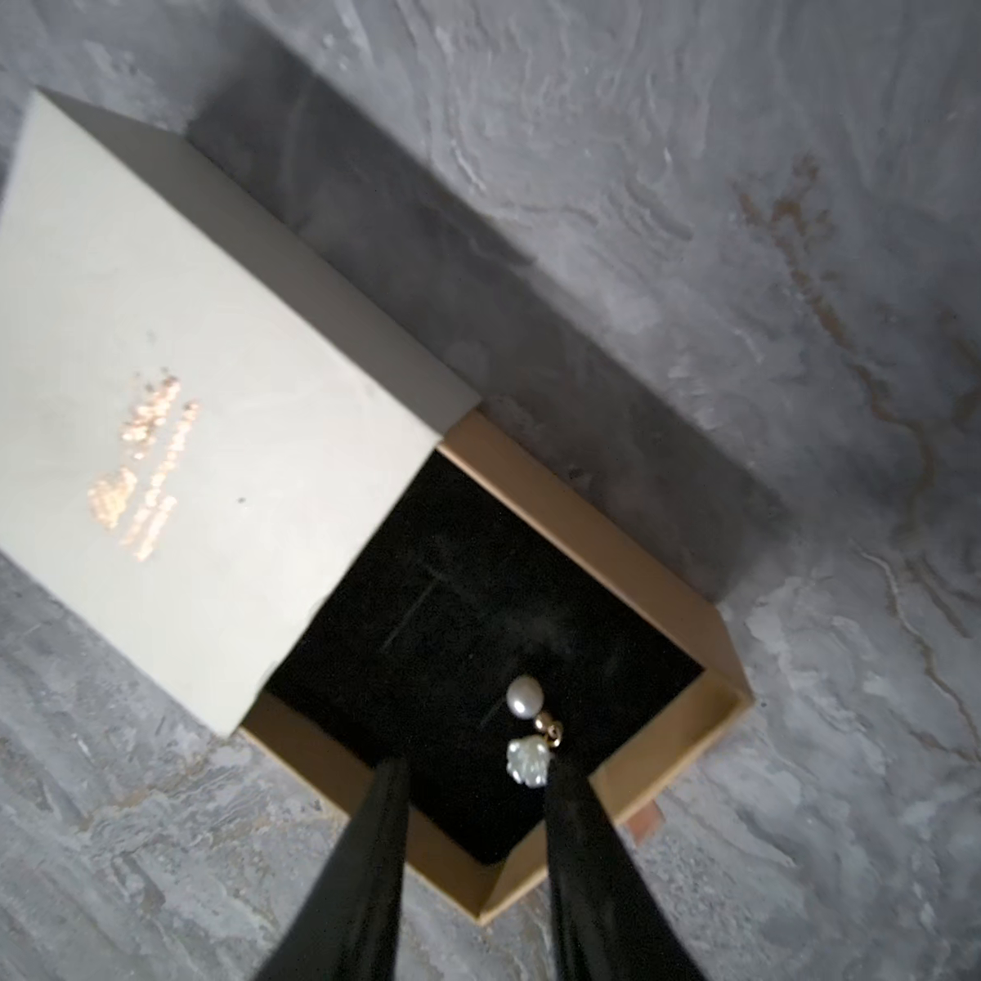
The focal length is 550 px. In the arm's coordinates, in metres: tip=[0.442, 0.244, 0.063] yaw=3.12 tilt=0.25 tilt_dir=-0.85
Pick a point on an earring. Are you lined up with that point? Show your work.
Earring: pixel (530, 754)
Where the gripper would land: (510, 675)
Error right in the image ≈ 0.005 m
Error up in the image ≈ -0.017 m
Image right, in the arm's axes = (cos(yaw), sin(yaw)) = (cos(3.12), sin(3.12)) = (-1.000, 0.022)
Image up, in the arm's axes = (-sin(yaw), cos(yaw)) = (-0.022, -1.000)
Move = error right * image right + error up * image up = 0.005 * (-1.000, 0.022) + (-0.017) * (-0.022, -1.000) = (-0.005, 0.017) m
Goal = tip + move = (0.442, 0.244) + (-0.005, 0.017) = (0.437, 0.261) m
Distance to move = sqrt((-0.005)^2 + 0.017^2) = 0.018 m
Lined up (within 0.02 m)? 0.018 < 0.02, so yes
